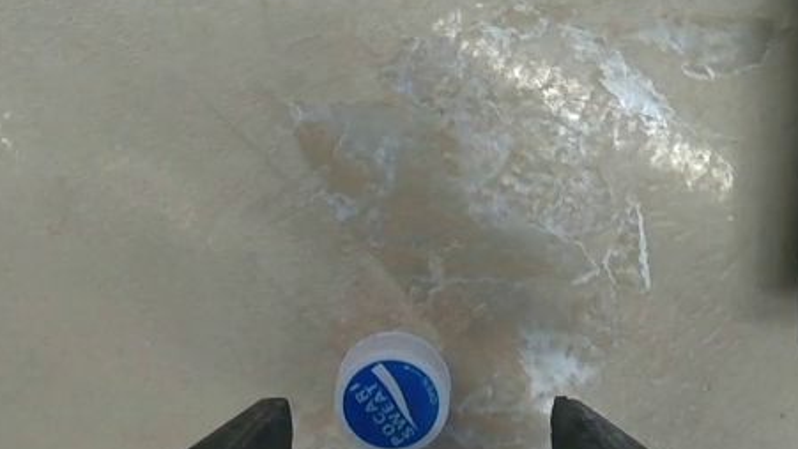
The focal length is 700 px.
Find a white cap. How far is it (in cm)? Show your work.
Position in the image: (395, 380)
Opposite edges: (336, 388), (449, 398)
Size in pixels = √((449 − 336)² + (398 − 388)²) = 113 px
Real size ≈ 2.9 cm
Depth = focal length × real size ÷ size in pixels = 700 × 2.9 ÷ 113 = 18.0 cm
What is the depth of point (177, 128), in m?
0.171
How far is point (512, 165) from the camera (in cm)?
17.2
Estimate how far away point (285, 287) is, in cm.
18.3
